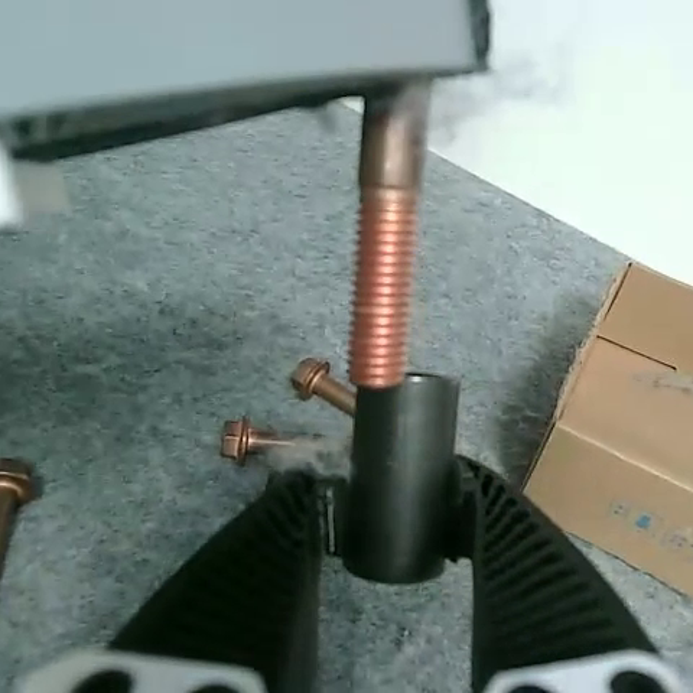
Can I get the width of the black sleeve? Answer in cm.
1.9 centimetres.
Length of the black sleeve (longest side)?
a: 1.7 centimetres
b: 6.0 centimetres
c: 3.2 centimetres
c
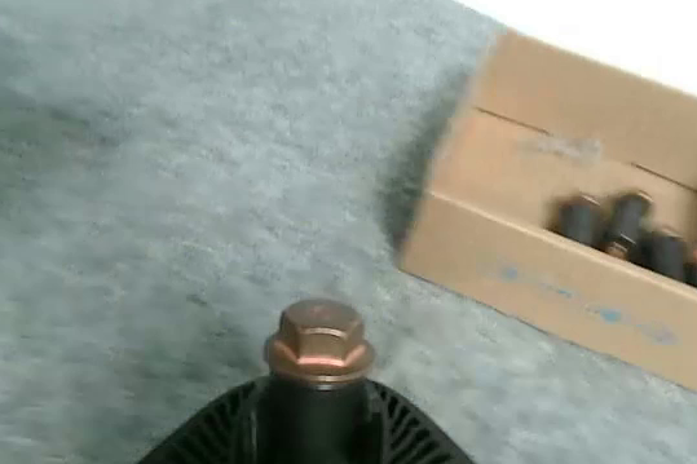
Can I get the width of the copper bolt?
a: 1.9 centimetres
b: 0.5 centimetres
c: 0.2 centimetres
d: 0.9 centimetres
a
